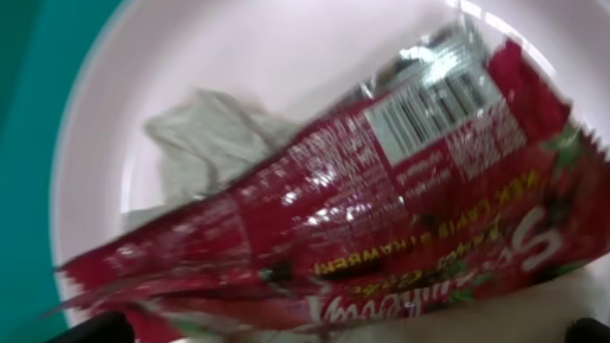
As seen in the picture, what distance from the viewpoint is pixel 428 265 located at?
108 mm

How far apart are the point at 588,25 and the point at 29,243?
0.21 meters

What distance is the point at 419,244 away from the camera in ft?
0.35

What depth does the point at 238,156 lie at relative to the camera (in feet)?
0.50

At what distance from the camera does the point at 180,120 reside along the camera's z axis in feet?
0.53

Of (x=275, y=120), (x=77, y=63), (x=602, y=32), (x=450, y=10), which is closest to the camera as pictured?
(x=602, y=32)

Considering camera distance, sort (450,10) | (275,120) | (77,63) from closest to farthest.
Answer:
(450,10)
(275,120)
(77,63)

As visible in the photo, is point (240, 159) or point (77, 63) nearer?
point (240, 159)

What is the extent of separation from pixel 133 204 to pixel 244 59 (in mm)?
65

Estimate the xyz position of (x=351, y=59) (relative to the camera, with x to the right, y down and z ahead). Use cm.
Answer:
(1.5, -3.4, 13.8)

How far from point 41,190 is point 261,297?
124 millimetres

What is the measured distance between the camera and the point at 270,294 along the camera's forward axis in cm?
11.4

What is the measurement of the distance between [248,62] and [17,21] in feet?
0.32

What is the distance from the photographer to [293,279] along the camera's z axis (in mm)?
112

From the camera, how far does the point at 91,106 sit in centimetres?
15.8

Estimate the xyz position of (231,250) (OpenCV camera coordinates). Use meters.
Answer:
(-0.018, 0.020, 0.117)

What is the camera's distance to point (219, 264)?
0.12m

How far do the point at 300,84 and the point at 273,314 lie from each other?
71mm

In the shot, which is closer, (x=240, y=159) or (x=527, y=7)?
(x=527, y=7)

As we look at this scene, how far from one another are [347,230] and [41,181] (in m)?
0.14

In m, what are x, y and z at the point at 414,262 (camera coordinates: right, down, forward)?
(0.027, 0.022, 0.109)

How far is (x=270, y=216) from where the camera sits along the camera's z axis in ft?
0.38
